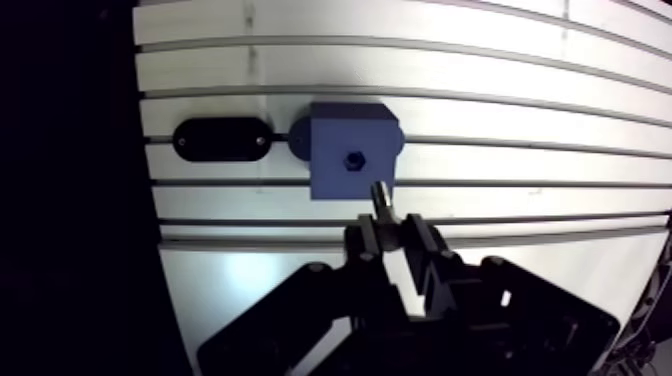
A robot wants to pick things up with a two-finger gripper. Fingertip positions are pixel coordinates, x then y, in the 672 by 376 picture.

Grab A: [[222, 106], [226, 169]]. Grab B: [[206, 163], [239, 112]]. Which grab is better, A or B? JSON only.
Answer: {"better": "A", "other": "slips"}

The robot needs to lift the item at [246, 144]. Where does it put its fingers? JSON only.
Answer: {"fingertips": [[222, 107], [222, 169]]}

